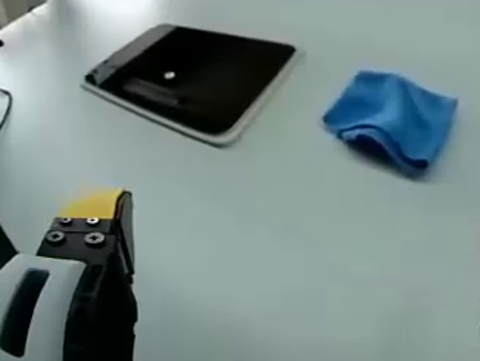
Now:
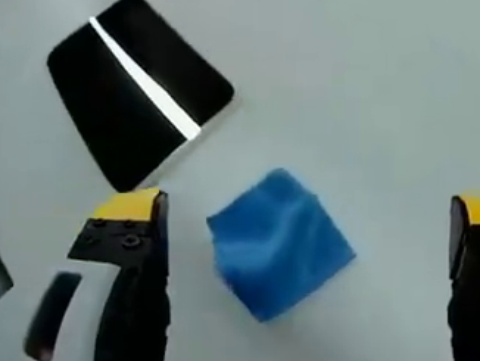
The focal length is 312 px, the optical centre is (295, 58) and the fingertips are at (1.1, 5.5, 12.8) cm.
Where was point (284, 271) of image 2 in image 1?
[414, 126]
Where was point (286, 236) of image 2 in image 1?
[398, 97]
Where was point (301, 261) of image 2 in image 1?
[421, 112]
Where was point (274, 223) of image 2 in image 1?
[381, 99]
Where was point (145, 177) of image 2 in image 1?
[241, 114]
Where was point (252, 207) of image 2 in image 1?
[356, 95]
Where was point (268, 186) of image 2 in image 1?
[361, 79]
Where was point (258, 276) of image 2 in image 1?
[394, 133]
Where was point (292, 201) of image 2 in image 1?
[385, 80]
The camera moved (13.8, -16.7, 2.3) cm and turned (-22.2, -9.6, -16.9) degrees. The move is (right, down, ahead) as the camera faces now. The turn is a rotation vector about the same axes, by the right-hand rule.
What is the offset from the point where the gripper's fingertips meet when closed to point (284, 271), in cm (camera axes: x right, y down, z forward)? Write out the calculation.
In image 1: (414, 126)
Lens distortion: too large to triangulate
Depth by eye ≈ 19.5 cm
Right of the camera ≈ -0.8 cm
Down from the camera ≈ 16.1 cm
Offset = (right, down, depth) − fingertips = (-0.8, 16.1, 19.5) − (1.1, 5.5, 12.8) = (-1.9, 10.6, 6.7) cm
Between the fingers? no
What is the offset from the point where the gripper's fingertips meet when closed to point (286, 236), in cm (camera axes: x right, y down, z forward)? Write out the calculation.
In image 1: (398, 97)
Lens distortion: too large to triangulate
Depth by eye ≈ 21.1 cm
Right of the camera ≈ -0.7 cm
Down from the camera ≈ 13.6 cm
Offset = (right, down, depth) − fingertips = (-0.7, 13.6, 21.1) − (1.1, 5.5, 12.8) = (-1.8, 8.1, 8.3) cm
Between the fingers? no
